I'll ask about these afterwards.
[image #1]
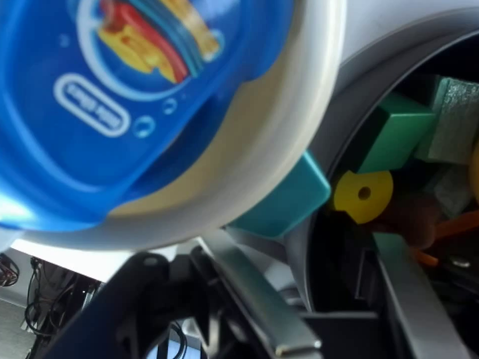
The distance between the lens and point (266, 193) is 4.1 inches.
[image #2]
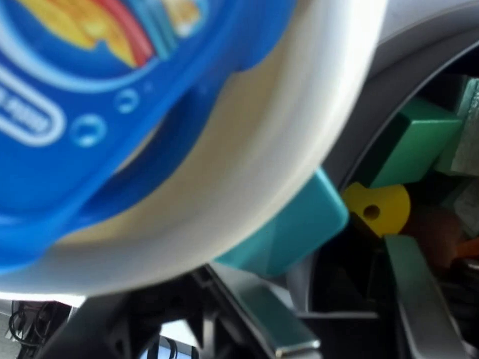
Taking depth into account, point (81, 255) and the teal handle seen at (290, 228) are 2.1 inches apart.
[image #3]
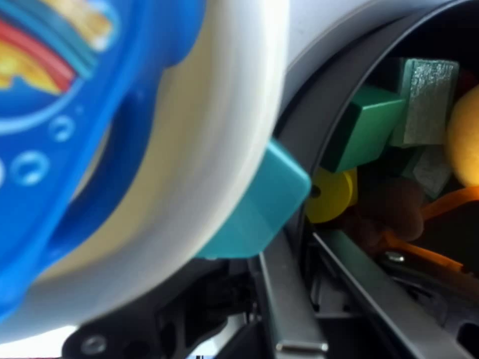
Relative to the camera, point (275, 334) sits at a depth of 3.1 inches.
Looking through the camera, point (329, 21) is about 5.9 inches away.
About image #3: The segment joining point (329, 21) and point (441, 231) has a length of 5.5 inches.
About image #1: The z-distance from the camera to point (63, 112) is 3.0 inches.
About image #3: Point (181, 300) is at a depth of 3.7 inches.
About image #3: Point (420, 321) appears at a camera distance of 3.4 inches.
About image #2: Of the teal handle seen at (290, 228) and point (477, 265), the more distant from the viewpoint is point (477, 265).
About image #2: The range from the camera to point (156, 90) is 2.4 inches.
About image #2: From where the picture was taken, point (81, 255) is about 3.6 inches away.
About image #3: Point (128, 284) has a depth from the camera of 3.1 inches.
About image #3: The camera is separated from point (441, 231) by 8.6 inches.
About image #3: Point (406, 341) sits 3.1 inches from the camera.
